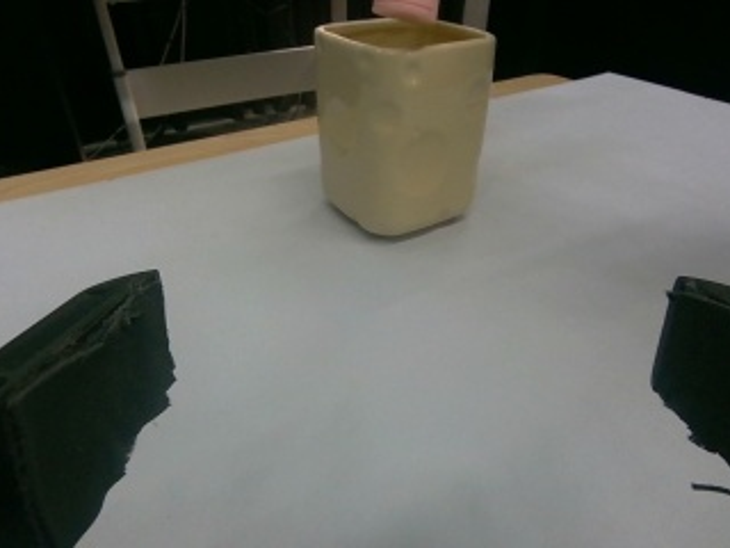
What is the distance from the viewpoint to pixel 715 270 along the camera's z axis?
0.285 m

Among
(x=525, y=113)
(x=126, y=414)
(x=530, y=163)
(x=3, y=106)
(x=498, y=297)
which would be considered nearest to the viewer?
(x=126, y=414)

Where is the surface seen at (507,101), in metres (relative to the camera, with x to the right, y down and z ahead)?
(0.154, -0.186, 0.534)

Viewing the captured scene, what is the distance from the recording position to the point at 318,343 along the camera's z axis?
0.235m

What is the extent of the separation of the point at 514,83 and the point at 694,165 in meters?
0.275

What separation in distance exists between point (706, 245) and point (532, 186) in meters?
0.118

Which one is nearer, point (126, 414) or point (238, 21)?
point (126, 414)

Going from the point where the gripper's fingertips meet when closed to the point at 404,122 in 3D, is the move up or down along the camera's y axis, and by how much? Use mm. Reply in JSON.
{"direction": "up", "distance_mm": 87}

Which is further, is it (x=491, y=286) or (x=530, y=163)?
(x=530, y=163)

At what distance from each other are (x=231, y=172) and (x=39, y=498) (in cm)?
35.3

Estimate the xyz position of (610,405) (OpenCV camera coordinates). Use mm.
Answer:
(103, 55, 207)

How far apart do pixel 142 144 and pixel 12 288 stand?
1.474m

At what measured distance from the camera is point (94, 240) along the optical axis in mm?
305

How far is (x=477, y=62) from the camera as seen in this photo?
265mm

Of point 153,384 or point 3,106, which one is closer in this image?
point 153,384

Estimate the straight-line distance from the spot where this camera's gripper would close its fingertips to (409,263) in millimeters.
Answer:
176

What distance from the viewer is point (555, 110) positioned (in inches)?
20.00

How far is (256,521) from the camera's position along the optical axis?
6.56 inches

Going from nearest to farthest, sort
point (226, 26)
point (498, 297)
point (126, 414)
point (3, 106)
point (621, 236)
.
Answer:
point (126, 414) < point (498, 297) < point (621, 236) < point (3, 106) < point (226, 26)

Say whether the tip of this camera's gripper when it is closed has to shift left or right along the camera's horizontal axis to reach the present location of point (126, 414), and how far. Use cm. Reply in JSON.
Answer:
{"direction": "left", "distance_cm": 4.5}

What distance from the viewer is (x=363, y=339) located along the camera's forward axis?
0.238 m

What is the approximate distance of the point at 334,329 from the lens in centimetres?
24.3

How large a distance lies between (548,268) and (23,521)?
0.894 feet

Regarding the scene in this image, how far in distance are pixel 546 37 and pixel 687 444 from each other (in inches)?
43.39

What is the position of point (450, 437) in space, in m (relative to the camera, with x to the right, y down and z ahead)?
(0.034, 0.064, 0.194)

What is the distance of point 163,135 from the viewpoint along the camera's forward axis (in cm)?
190.3

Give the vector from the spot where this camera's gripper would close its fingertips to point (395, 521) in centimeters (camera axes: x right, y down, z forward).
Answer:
(0.1, 7.6, 5.3)
